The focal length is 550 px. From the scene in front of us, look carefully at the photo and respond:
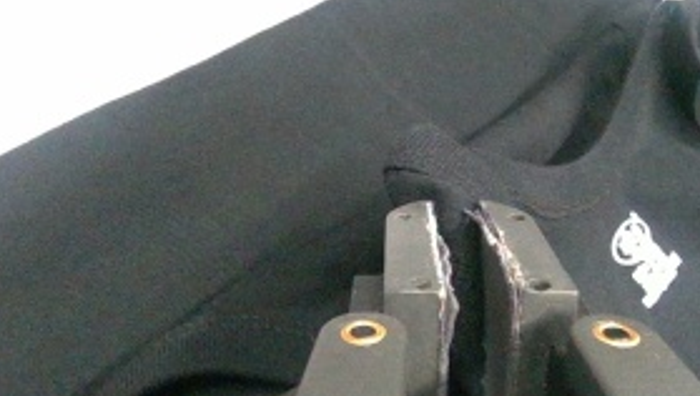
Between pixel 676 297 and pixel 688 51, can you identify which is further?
pixel 688 51

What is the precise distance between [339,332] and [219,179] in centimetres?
11.3

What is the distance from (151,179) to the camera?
16.8 centimetres

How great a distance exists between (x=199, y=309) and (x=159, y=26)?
110 mm

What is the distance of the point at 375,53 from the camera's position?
0.216 meters

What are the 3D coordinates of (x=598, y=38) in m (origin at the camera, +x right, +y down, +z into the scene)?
(0.116, -0.074, 0.244)

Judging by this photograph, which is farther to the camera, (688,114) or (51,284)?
(688,114)

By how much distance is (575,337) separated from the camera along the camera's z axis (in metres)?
0.066

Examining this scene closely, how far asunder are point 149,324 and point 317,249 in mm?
50

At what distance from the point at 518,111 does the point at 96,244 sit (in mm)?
154

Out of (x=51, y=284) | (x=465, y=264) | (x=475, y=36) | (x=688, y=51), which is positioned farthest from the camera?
(x=475, y=36)

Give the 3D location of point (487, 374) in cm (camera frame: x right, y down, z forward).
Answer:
(2.4, 3.1, 9.2)

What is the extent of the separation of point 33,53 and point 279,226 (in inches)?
3.80

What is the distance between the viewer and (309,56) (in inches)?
8.18

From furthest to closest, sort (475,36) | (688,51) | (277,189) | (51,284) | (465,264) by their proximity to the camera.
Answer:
(475,36) > (688,51) > (277,189) > (51,284) > (465,264)

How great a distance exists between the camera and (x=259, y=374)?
0.092m

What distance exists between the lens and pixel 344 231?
171 mm

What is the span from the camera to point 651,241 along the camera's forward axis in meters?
0.177

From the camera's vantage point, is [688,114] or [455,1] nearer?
[688,114]

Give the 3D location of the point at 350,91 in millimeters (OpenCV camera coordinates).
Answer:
(1, -39, 203)

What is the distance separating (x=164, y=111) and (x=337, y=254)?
73mm

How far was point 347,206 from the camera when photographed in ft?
0.579

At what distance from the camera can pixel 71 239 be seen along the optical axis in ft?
0.498
